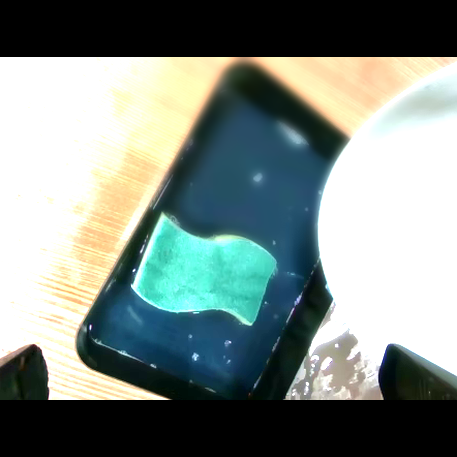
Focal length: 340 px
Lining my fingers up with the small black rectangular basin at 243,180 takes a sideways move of 27 millimetres right.
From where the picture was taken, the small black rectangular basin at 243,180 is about 311 millimetres away.
